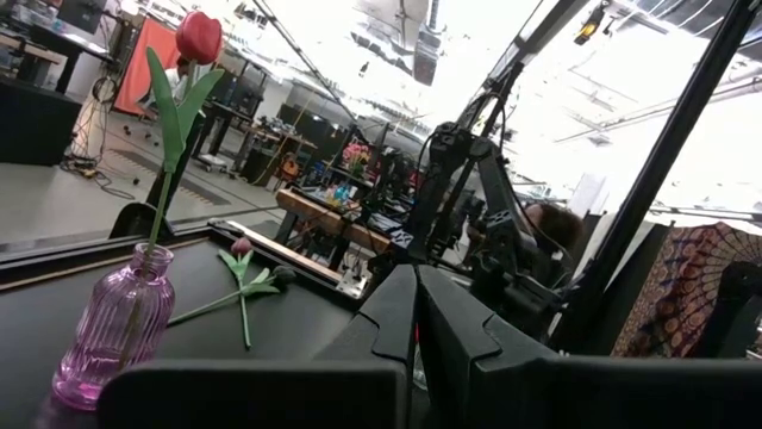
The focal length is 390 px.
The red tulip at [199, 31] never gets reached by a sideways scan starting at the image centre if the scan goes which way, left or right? right
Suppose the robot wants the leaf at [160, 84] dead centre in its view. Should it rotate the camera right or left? left
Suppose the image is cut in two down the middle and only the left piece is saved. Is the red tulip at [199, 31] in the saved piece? yes
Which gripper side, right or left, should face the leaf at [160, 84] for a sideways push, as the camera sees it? left
